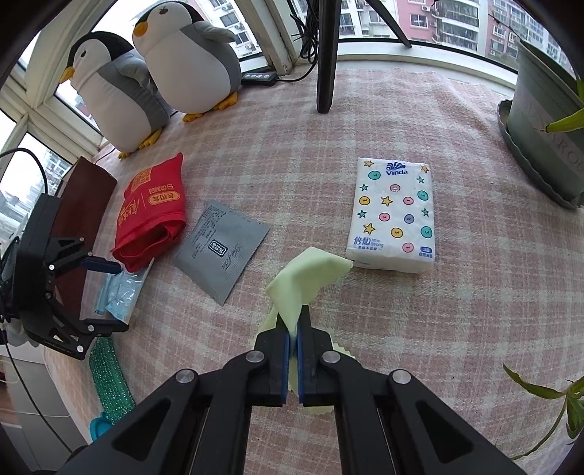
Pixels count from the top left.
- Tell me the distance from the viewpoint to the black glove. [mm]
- This photo doesn't show any black glove.
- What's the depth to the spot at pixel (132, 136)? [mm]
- I'd estimate 293mm.
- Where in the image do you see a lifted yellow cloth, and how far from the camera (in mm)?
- (304, 277), 120mm
